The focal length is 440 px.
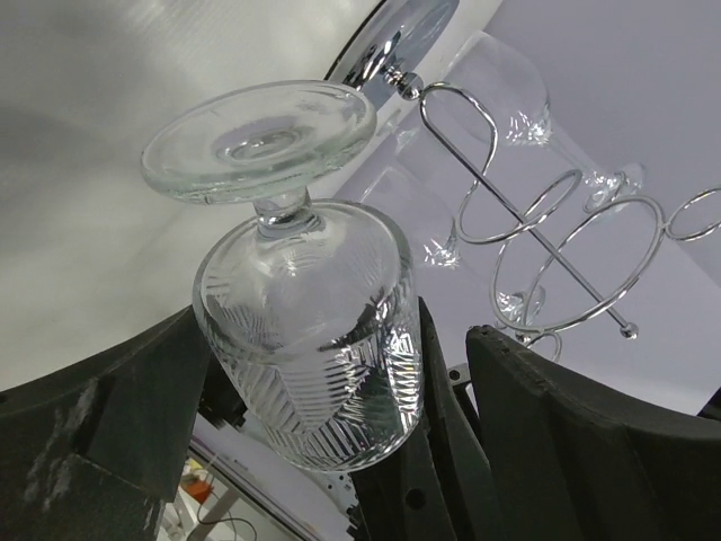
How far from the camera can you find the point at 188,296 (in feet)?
1.472

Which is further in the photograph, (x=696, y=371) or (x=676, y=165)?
(x=696, y=371)

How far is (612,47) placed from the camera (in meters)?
0.669

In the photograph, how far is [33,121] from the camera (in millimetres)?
109

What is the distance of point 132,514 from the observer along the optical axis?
0.316ft

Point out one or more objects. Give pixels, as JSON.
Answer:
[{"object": "wine glass", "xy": [310, 337]}]

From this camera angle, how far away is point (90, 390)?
8.6 cm

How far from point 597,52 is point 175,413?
2.687 feet

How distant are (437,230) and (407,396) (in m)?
0.308

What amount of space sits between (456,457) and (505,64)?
1.109 ft

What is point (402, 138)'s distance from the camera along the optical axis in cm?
86.5

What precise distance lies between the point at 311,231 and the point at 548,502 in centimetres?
8.3

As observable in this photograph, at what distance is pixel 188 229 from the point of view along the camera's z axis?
0.281m

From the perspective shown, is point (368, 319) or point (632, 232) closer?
point (368, 319)

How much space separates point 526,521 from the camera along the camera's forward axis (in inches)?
3.67

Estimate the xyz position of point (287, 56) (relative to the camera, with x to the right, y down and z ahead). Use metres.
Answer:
(-0.036, -0.103, 0.206)

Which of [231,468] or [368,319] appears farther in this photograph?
[231,468]

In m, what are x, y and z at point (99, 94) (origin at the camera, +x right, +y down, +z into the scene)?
(-0.073, -0.051, 0.121)
